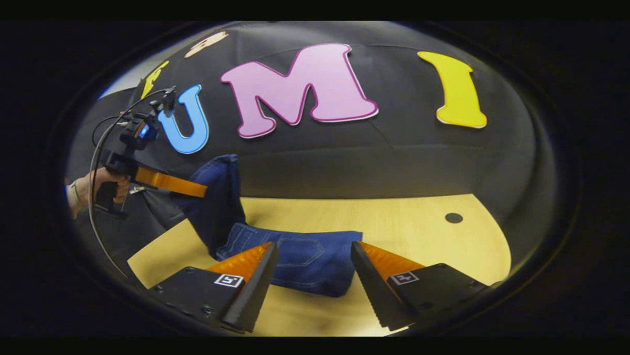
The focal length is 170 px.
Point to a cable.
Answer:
(96,163)

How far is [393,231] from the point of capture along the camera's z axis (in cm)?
34.9

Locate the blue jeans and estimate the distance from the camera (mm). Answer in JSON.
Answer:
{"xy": [300, 261], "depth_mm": 299}

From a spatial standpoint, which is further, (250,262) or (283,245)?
(283,245)

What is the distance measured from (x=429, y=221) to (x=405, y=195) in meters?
0.137

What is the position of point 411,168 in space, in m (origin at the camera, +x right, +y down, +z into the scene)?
(0.265, -0.029, 0.397)

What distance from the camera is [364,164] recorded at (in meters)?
0.429

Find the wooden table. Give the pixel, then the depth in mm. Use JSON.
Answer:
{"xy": [418, 226], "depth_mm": 337}

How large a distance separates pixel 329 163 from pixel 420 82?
1.137 feet

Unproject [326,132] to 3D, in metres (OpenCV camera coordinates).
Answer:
(0.028, -0.126, 0.392)

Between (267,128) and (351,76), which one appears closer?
(351,76)

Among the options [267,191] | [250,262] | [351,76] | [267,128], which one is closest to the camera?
[250,262]

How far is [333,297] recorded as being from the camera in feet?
0.732

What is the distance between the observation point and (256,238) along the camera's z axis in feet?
1.222

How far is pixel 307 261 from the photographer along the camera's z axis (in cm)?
29.8

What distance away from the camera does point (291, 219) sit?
0.513 meters

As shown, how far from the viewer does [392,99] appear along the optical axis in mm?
304

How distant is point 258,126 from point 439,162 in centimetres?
51.4

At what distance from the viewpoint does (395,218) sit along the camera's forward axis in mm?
393

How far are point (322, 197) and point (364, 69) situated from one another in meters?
0.456
